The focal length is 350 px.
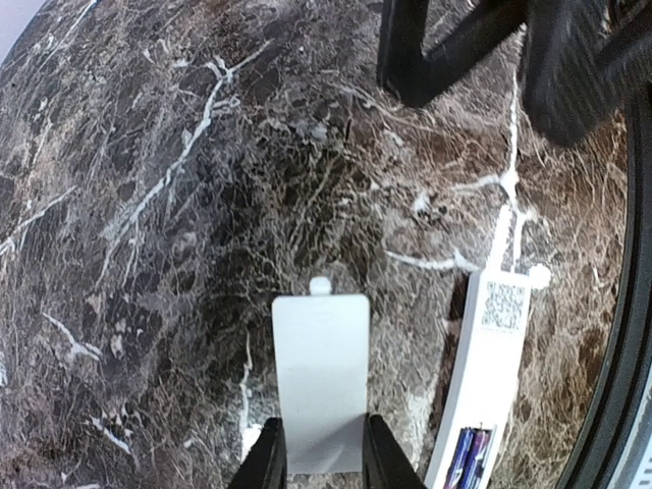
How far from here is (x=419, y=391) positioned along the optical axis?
0.191 m

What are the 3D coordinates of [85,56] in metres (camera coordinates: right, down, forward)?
(-0.234, -0.191, 0.263)

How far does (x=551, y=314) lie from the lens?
0.629 feet

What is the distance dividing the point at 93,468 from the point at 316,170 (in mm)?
281

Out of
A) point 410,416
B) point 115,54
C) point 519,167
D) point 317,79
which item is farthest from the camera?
point 115,54

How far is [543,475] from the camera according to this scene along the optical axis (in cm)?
17.1

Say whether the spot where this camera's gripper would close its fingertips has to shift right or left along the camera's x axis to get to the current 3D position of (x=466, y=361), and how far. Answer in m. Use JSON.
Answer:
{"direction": "right", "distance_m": 0.079}

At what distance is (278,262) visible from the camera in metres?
0.211

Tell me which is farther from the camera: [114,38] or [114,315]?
[114,38]

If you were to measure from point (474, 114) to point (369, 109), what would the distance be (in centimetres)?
7.6

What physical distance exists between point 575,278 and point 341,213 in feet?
0.552

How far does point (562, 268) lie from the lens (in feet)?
0.643

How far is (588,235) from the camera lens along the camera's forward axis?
0.198 metres

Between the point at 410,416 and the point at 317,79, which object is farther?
the point at 317,79

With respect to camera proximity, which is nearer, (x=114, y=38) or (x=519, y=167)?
(x=519, y=167)

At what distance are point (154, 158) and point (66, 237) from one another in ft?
0.320

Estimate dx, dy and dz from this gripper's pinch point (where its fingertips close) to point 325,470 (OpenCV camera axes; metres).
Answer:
(0.000, 0.017, 0.003)

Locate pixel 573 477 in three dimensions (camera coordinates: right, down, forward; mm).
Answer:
(187, 169, 167)

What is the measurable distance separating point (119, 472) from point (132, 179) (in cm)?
22.0

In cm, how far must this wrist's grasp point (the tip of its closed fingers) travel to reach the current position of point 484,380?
12.1

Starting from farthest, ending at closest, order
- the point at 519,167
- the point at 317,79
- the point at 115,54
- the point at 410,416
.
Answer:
1. the point at 115,54
2. the point at 317,79
3. the point at 519,167
4. the point at 410,416

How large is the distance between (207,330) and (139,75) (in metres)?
0.219

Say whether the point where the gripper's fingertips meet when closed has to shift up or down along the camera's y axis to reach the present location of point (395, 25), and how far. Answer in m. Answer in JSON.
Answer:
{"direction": "up", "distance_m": 0.108}

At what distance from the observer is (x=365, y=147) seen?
220 millimetres

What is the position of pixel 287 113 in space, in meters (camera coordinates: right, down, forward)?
(-0.020, -0.091, 0.229)

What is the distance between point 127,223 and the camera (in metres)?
0.224

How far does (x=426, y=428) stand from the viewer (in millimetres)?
186
